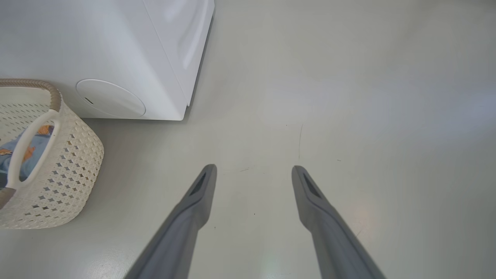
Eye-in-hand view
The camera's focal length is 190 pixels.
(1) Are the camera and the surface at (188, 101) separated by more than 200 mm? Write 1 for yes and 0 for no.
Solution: 1
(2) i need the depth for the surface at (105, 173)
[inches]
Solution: Maybe 13.7 in.
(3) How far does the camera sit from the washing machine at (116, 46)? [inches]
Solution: 9.0 in or so.
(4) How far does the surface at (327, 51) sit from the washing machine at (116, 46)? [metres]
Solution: Roughly 0.450 m in a straight line.
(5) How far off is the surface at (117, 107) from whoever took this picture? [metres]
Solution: About 0.342 m from the camera.
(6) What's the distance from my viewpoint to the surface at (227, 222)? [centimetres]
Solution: Somewhere near 29.7 cm.
